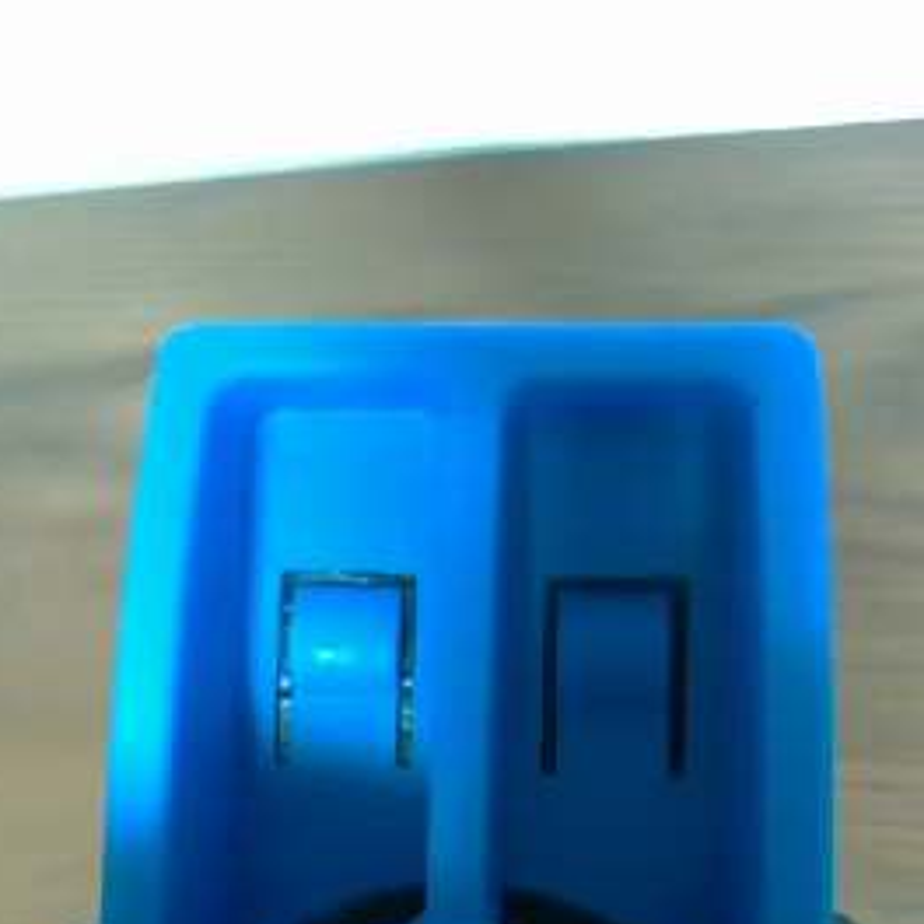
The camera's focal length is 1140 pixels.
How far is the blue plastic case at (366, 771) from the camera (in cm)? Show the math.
Actual span ≈ 5.0 cm
Endpoints: (113, 771), (831, 771)
Span in pixels = 831 − 113 = 718 px
Distance from the camera = focal length × actual span ÷ span in pixels = 1140 × 5.0 ÷ 718 = 7.9 cm
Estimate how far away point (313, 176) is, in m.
0.40
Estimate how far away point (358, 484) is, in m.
0.09
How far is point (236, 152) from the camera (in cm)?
40.8
